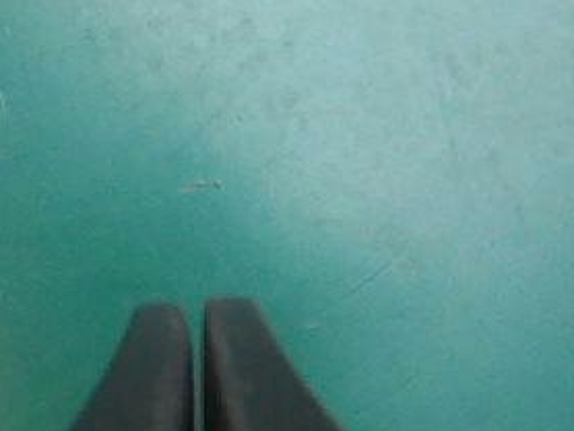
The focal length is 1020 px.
The z-distance from the camera to the surface at (498, 73) is 9.6 inches.
The surface at (248, 97) and the surface at (285, 174) are 0.8 inches apart.
From the look of it, the surface at (391, 258) is 9.6 inches from the camera.
The distance from the camera to the surface at (248, 97) comes out to 9.4 inches.
The distance from the camera to the surface at (285, 174) is 9.5 inches.
